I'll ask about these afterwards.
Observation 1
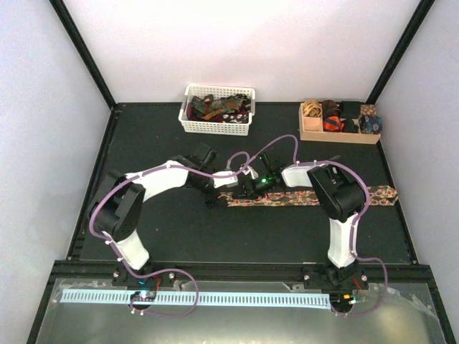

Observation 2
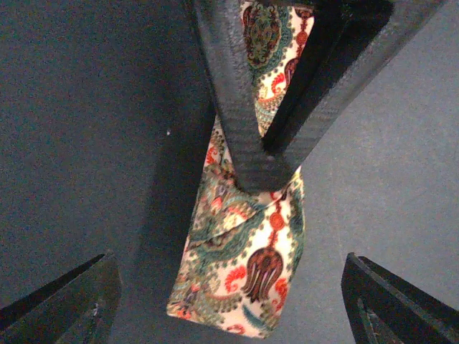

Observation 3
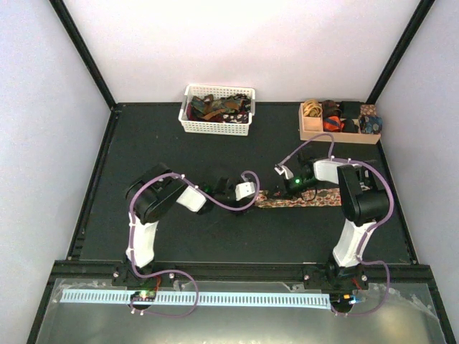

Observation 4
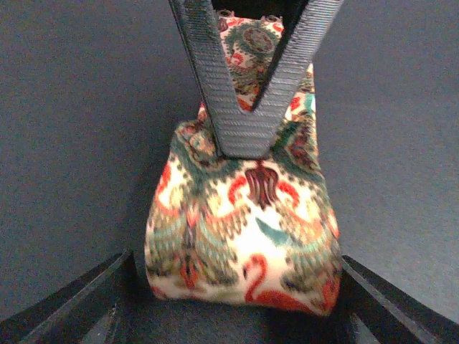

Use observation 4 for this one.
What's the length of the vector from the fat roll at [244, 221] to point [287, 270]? 1.7 centimeters
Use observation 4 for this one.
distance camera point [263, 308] 9.5 centimeters
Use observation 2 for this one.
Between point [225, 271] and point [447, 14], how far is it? 17.6 centimeters
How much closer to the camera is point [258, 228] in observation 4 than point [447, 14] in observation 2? 7.1 centimeters
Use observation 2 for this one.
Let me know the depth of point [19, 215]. 12.9 centimeters
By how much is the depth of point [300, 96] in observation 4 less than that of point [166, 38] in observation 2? 2.2 centimeters
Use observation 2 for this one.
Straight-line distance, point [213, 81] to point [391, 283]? 6.9 centimeters
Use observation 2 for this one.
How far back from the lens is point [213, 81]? 6.9 centimeters
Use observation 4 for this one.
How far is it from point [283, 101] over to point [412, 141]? 8.5 centimeters
